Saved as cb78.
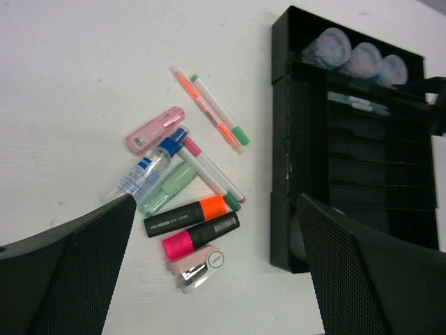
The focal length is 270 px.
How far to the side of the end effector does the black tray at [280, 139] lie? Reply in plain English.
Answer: Close to 8.6 cm to the right.
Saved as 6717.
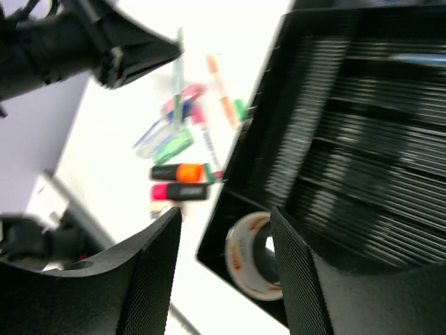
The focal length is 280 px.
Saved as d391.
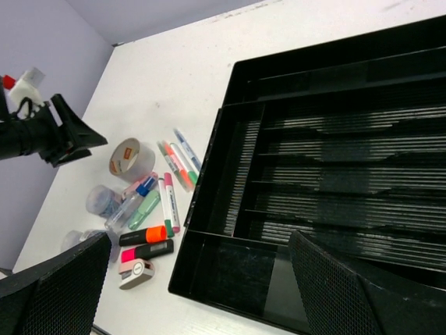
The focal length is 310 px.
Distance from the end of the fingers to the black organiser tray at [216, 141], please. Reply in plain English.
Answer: The gap is 35.3 cm.
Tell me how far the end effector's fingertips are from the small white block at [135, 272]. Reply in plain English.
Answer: About 37.8 cm.
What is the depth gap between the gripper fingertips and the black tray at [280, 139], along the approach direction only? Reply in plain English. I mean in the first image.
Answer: About 21.2 cm along the axis.
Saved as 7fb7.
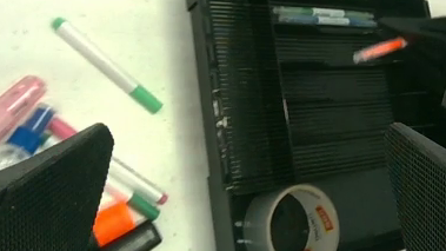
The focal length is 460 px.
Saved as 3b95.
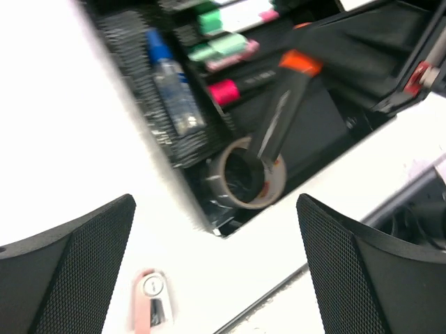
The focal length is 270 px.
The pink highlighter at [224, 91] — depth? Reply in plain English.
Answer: Roughly 34.3 cm.
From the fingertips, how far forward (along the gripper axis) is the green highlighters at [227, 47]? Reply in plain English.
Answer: Still 26.0 cm.
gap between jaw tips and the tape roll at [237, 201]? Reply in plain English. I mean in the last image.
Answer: 15.8 cm from the fingertips.
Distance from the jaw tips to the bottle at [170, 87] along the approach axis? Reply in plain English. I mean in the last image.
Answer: I'd say 19.8 cm.
